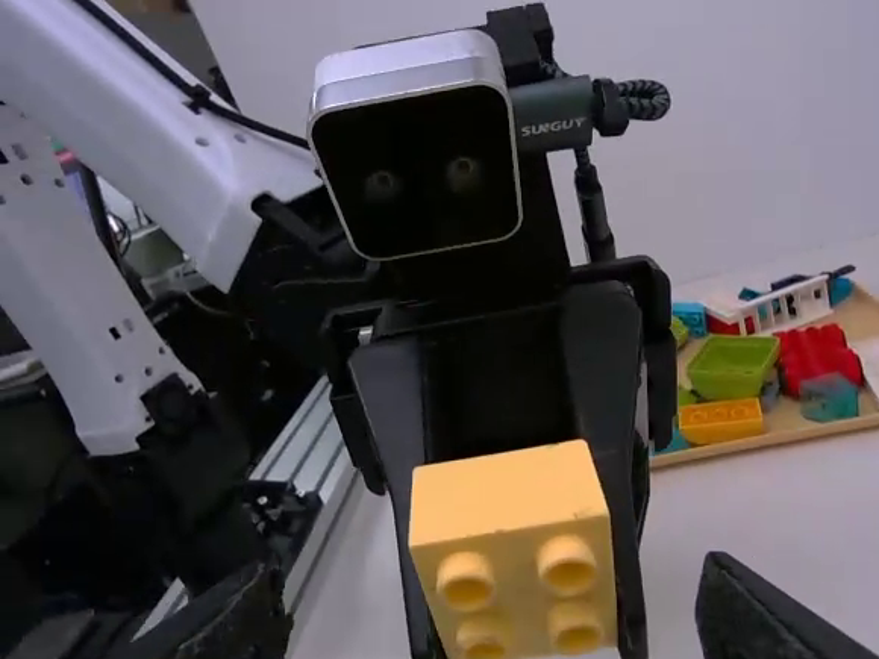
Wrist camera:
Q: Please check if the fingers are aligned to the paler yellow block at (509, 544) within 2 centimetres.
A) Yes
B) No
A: A)
